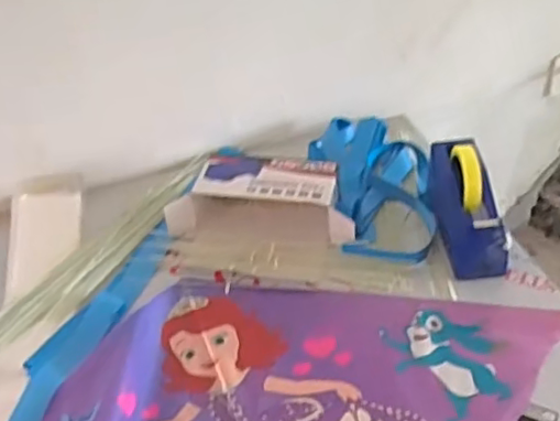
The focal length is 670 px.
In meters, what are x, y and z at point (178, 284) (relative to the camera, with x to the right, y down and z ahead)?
(-0.144, 0.106, 0.957)

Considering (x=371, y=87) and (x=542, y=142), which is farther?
(x=542, y=142)

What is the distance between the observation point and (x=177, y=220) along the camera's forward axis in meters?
1.008

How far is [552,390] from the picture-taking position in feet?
2.566

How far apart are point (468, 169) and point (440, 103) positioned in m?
0.409

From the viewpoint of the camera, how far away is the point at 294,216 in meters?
1.016

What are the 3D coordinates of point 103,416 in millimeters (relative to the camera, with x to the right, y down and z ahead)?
(-202, 235, 770)

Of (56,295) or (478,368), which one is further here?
(56,295)

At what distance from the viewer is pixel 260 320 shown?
89.4 cm

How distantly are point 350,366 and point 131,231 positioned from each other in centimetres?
39.2

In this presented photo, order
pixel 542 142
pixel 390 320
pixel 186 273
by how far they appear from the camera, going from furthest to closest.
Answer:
1. pixel 542 142
2. pixel 186 273
3. pixel 390 320

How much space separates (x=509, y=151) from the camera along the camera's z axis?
1.411 metres

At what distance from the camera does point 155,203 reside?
3.504 ft

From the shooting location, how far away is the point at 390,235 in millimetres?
986

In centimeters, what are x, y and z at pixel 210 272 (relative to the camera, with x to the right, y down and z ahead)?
(-9.9, 8.9, 96.2)

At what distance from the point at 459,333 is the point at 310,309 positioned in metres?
0.192

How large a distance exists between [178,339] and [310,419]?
8.14 inches

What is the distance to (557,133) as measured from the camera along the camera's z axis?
1420 mm

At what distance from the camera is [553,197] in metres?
1.634

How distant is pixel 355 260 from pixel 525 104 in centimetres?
61.6

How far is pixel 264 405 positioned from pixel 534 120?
0.890 metres

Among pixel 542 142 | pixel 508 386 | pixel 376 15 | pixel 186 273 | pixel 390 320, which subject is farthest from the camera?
pixel 542 142
